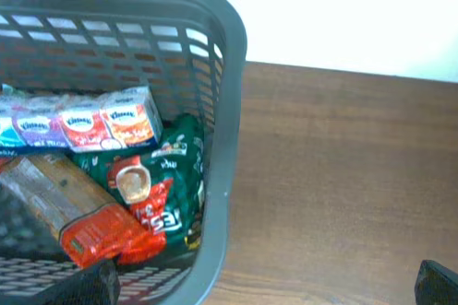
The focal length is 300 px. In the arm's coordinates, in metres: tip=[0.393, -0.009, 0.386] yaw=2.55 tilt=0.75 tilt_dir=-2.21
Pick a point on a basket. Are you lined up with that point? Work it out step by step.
Basket: pixel (78, 46)
Going straight down, the gripper lands at: (257, 267)
Offset right in the picture ≈ -0.220 m
Offset up in the picture ≈ 0.247 m
Picture right, in the arm's axes = (cos(yaw), sin(yaw)) = (cos(2.55), sin(2.55)) = (-0.830, 0.558)
Picture up, in the arm's axes = (-sin(yaw), cos(yaw)) = (-0.558, -0.830)
Move = offset right × picture right + offset up × picture up = -0.220 × (-0.830, 0.558) + 0.247 × (-0.558, -0.830) = (0.045, -0.328) m
Goal = tip + move = (0.393, -0.009) + (0.045, -0.328) = (0.438, -0.337) m
Length of the move = √(0.045² + (-0.328)²) = 0.331 m
Lined up (within 0.02 m)? 0.331 ≥ 0.02, so no
